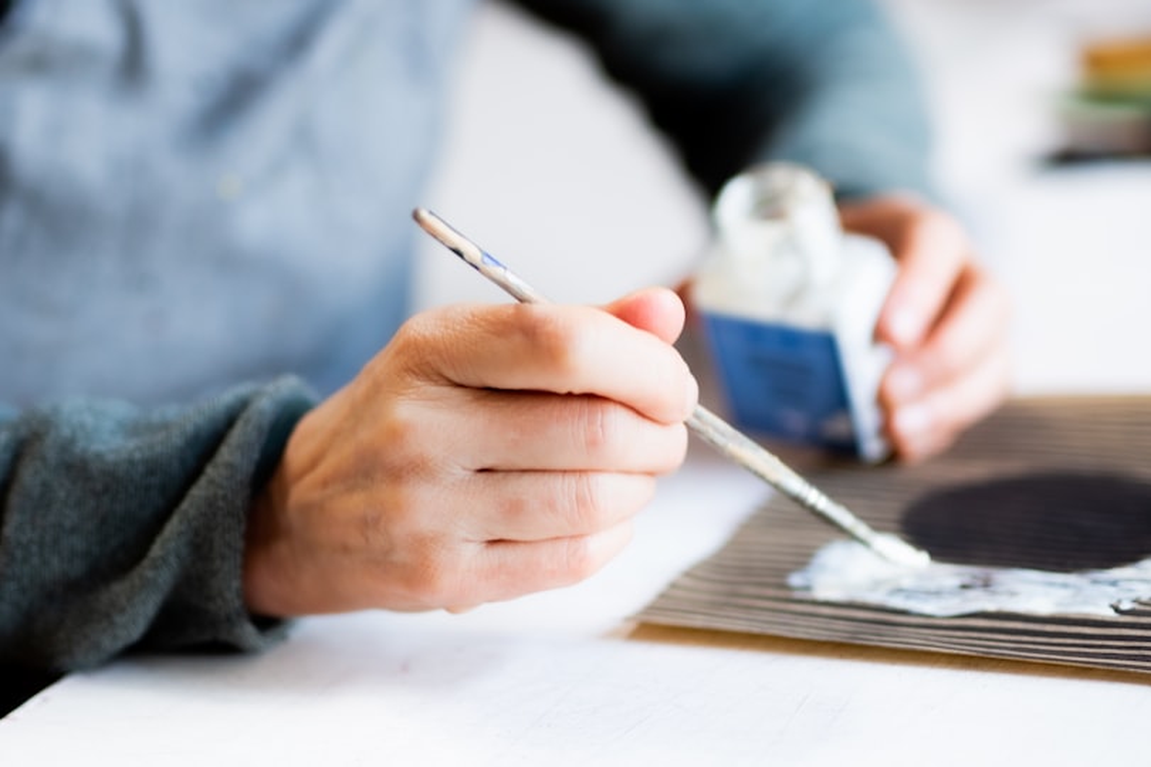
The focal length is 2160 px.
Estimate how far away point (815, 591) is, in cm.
55.6
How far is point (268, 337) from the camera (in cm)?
73.8
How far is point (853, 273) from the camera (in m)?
0.62
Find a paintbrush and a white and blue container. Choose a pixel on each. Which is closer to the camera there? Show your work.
Paintbrush: pixel (700, 416), depth ≈ 53.3 cm
White and blue container: pixel (794, 313), depth ≈ 61.5 cm
Comparison: 53.3 < 61.5
Closer to the camera: paintbrush
